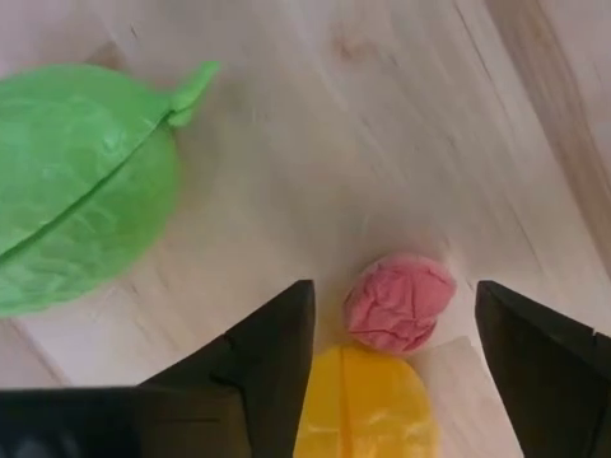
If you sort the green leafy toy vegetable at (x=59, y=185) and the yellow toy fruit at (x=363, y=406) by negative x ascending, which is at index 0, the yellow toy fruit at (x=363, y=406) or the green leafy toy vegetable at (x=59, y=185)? The yellow toy fruit
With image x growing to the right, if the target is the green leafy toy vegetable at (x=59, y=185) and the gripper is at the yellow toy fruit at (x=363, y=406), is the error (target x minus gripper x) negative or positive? Negative
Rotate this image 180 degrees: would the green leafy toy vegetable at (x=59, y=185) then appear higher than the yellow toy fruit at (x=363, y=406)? No
